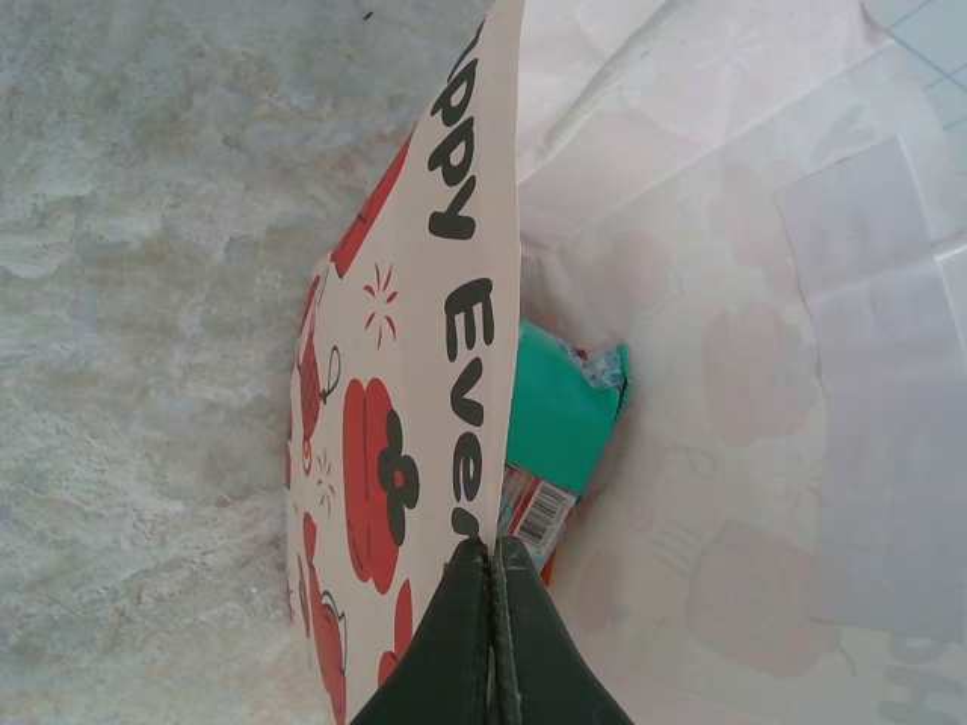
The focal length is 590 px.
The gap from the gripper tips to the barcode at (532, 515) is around eighteen centimetres.
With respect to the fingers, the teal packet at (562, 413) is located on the right.
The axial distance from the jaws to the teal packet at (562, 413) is sixteen centimetres.
